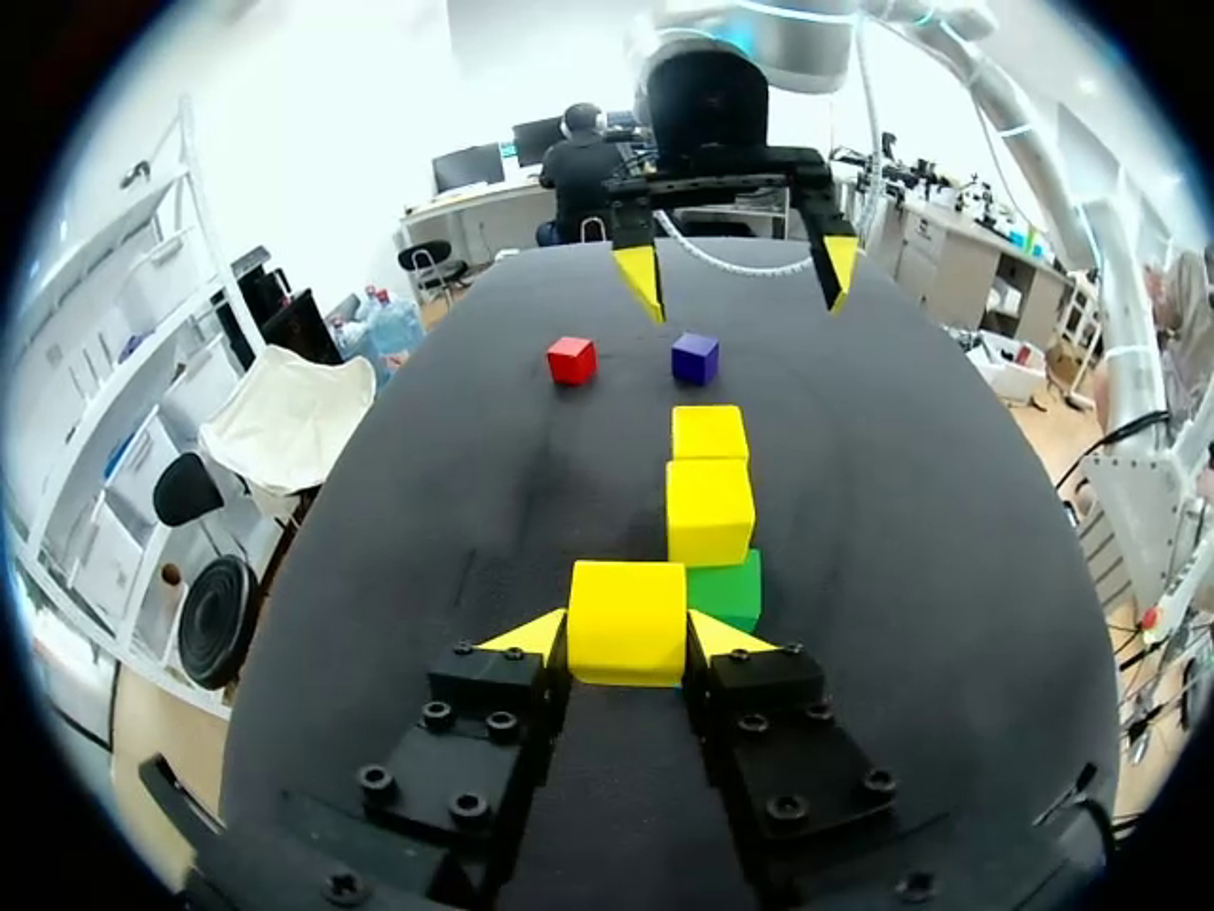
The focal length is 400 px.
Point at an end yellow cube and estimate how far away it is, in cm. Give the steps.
Pixel: (706, 431)
Endpoints: (672, 432), (744, 432)
Span in pixels = 744 - 672 = 72 px
True span ≈ 3.0 cm
Depth = focal length · true span / span in pixels = 400 · 3.0 / 72 = 16.7 cm
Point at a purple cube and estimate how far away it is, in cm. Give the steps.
Pixel: (697, 352)
Endpoints: (695, 334), (695, 384)
Span in pixels = 384 - 334 = 50 px
True span ≈ 4.2 cm
Depth = focal length · true span / span in pixels = 400 · 4.2 / 50 = 33.6 cm
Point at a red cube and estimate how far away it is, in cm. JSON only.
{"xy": [571, 359], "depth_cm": 32.4}
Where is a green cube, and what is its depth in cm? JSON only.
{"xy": [727, 593], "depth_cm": 14.4}
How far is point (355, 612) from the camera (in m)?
0.207
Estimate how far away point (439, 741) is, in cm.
5.4
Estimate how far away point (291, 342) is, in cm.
112.2
